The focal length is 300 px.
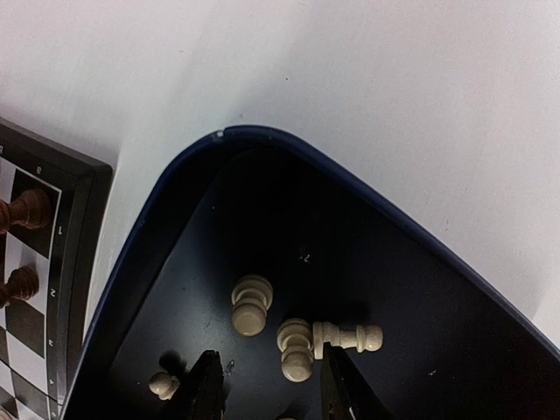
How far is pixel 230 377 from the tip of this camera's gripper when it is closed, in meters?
0.045

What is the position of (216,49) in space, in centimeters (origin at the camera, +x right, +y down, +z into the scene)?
(-2.3, -6.4, 10.7)

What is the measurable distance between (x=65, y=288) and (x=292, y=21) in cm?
14.9

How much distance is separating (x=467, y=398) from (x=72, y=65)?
0.270 m

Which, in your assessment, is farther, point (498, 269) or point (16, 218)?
point (498, 269)

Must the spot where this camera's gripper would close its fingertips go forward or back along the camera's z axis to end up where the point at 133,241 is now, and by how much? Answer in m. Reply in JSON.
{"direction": "back", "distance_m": 0.036}

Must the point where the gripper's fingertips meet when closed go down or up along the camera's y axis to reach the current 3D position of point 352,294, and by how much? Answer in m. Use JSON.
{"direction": "up", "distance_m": 0.018}

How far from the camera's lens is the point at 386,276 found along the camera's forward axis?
0.115 meters

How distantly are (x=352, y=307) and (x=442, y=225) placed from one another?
0.052m

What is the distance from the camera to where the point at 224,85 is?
0.109 metres

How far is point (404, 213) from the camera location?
111 millimetres

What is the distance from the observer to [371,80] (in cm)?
10.7

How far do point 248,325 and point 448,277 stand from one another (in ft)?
0.289

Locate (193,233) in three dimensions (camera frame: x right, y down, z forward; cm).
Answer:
(-3.1, 0.9, 11.6)

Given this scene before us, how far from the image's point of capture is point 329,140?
0.363 feet

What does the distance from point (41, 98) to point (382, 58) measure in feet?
0.523

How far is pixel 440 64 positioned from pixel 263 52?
0.075 metres

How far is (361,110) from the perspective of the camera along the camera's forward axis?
108mm

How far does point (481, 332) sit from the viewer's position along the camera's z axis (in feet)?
0.385

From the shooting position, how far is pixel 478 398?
0.398 ft

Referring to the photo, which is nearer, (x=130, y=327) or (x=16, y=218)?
(x=16, y=218)

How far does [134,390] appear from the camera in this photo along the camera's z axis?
0.128m

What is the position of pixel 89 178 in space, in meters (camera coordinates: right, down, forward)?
(-0.072, -0.012, 0.103)

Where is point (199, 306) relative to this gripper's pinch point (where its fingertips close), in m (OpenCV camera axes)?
(-0.031, -0.012, 0.027)
